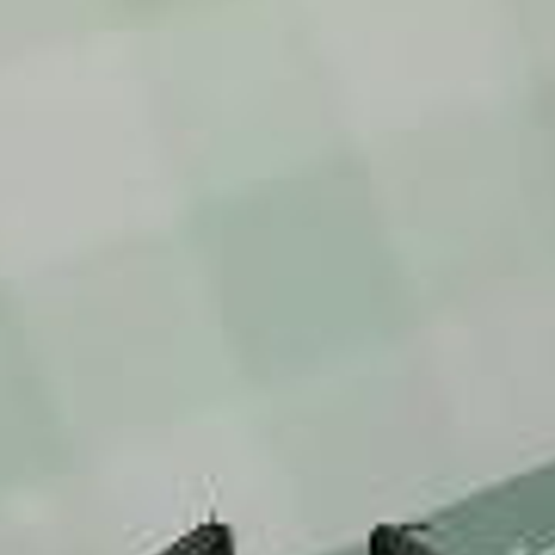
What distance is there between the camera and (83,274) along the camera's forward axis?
30.9 cm

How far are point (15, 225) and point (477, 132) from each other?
0.327 feet

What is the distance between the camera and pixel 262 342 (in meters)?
0.316

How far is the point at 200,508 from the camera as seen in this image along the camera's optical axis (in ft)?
1.040

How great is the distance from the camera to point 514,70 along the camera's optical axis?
1.050 feet

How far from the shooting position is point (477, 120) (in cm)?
31.9

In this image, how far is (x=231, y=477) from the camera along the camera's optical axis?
31.8 centimetres

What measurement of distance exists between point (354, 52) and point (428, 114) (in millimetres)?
21

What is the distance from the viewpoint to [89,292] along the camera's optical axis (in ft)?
1.015

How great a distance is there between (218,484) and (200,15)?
0.099 meters

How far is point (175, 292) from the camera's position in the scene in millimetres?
312

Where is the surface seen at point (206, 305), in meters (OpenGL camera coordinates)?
(-0.015, -0.006, -0.313)

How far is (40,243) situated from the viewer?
0.307 meters

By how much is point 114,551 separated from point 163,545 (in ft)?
0.035

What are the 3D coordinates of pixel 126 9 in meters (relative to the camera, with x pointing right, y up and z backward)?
(-0.031, 0.054, -0.305)

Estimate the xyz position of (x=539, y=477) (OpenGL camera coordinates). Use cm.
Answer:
(5.9, -4.5, -32.9)
